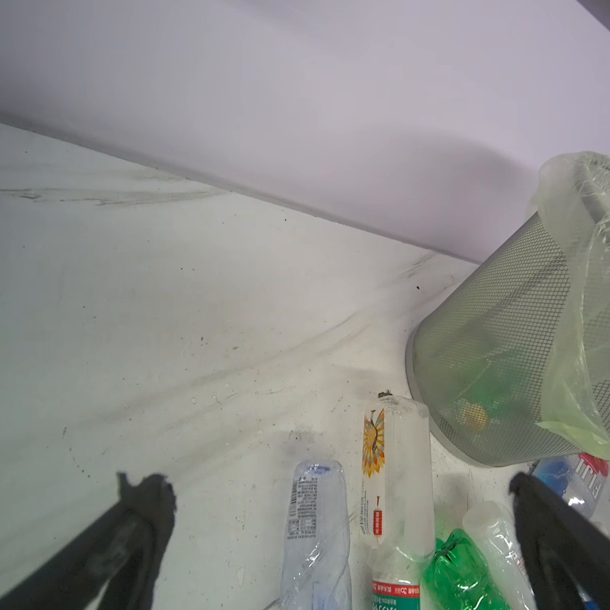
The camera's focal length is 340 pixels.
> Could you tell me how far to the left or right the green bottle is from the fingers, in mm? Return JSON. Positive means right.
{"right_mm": 103}
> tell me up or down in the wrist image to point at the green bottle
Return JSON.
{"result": "down"}
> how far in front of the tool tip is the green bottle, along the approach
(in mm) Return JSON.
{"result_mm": 111}
